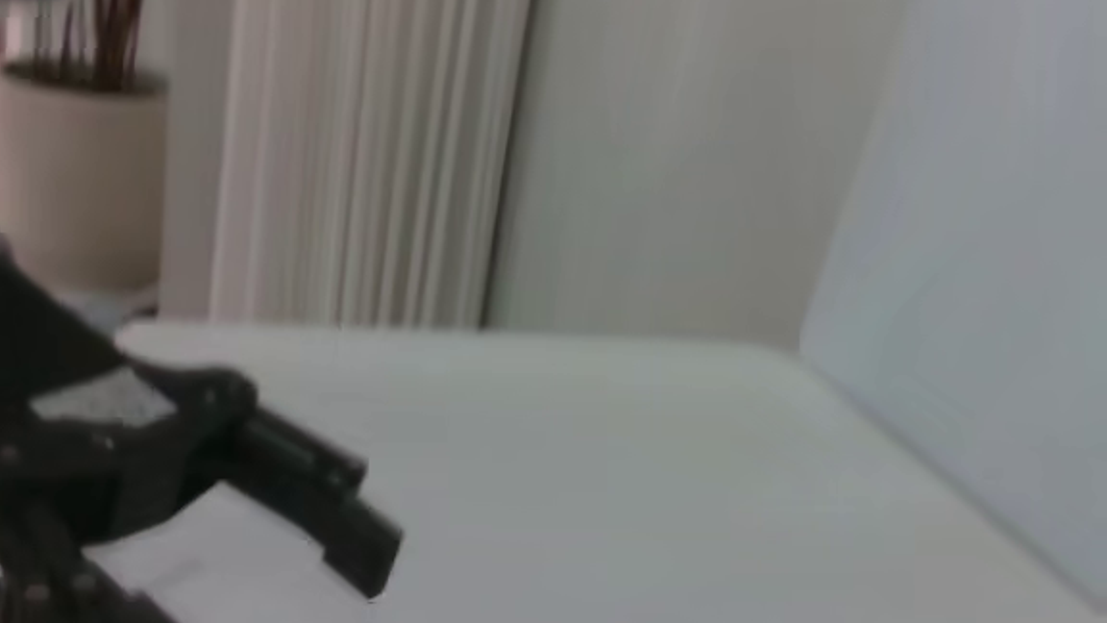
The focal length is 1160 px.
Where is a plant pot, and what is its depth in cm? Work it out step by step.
Position in the image: (75, 156)
Opposite edges: (70, 288), (78, 90)
Size in the image = sqrt((78 - 70)^2 + (288 - 90)^2) = 198 px
Real size: about 37.4 cm
Depth = focal length * real size / size in the image = 1160 * 37.4 / 198 = 219.1 cm
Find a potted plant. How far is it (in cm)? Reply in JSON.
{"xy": [75, 108], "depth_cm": 207.0}
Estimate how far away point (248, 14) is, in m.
1.689
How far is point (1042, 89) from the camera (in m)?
0.578
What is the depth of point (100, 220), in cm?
214.5
